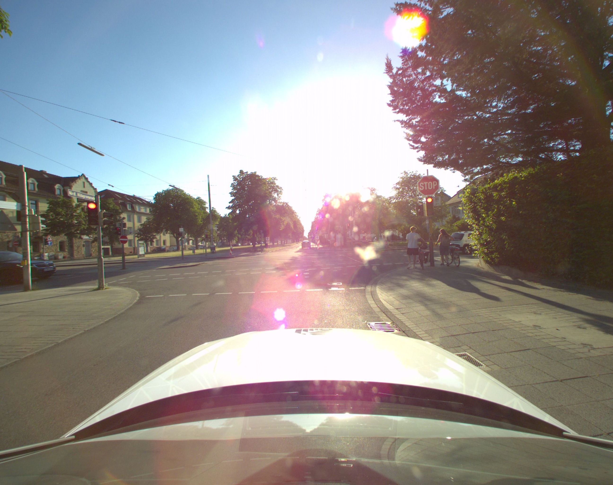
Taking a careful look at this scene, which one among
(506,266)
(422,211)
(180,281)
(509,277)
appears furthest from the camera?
(422,211)

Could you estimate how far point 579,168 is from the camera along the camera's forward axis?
4.74 m

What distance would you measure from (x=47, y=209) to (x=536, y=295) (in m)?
64.7

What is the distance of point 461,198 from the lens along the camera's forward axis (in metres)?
8.71

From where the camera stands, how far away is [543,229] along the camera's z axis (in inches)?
222

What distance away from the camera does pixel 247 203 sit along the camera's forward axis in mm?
36768

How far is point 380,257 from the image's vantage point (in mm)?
16010

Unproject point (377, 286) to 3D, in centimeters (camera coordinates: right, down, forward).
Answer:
(210, 142, 722)

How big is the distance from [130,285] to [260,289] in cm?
602

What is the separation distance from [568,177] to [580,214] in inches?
32.6

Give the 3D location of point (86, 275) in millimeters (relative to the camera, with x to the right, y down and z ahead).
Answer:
(-12953, 1954, 13227)

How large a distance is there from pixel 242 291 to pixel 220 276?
12.9 ft

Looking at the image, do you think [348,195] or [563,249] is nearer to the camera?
[563,249]

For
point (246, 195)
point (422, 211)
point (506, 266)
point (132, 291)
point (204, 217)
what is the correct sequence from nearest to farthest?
point (506, 266) → point (132, 291) → point (422, 211) → point (246, 195) → point (204, 217)

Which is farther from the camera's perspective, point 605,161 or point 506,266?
point 506,266

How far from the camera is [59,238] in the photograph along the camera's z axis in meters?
43.5

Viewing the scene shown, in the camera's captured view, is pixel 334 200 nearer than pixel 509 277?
No

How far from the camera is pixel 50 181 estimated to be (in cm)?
4444

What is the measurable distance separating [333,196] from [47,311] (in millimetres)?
43724

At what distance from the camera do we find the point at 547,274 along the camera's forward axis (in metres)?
5.85

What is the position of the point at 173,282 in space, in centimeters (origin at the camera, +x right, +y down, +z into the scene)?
(-560, 168, 939)

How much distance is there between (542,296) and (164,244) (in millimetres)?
88545

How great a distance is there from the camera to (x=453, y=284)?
639cm
